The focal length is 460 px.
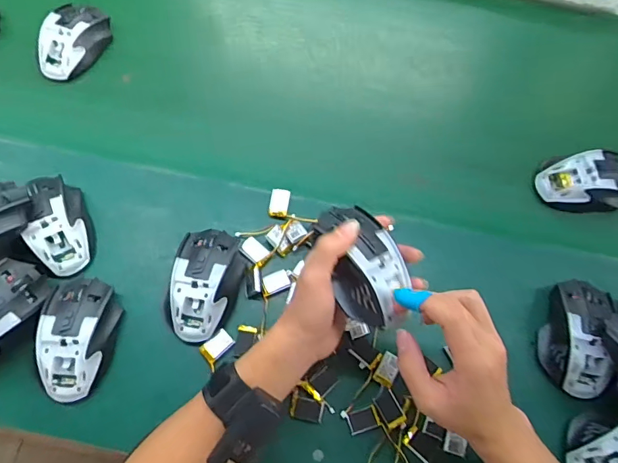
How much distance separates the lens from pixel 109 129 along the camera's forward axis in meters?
0.651

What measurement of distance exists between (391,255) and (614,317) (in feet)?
0.825

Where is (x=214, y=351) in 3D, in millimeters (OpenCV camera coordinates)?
(-96, 123, 472)

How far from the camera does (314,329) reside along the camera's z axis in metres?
0.393

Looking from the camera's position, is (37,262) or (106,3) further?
(106,3)

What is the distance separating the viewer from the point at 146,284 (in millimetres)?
501

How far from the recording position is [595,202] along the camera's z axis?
1.851 ft

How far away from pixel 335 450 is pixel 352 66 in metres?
0.488

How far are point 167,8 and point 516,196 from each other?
55.1cm

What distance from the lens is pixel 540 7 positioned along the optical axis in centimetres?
73.2

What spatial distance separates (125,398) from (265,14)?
0.532m

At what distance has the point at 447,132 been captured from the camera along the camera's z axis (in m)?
0.610

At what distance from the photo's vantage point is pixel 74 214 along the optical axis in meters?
0.496

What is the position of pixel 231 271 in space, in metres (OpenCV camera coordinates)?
(-0.081, 0.042, 0.484)

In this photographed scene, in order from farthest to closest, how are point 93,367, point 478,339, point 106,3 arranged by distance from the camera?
point 106,3 → point 93,367 → point 478,339

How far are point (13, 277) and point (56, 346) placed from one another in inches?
3.30

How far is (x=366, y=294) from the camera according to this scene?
0.389m

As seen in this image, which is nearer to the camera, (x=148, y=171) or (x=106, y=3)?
(x=148, y=171)

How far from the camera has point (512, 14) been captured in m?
0.767

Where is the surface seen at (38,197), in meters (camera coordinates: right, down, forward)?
(-0.291, -0.037, 0.495)

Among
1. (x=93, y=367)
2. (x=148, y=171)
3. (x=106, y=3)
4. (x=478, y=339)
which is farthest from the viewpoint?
(x=106, y=3)

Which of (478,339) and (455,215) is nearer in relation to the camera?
(478,339)

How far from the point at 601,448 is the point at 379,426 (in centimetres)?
20.8
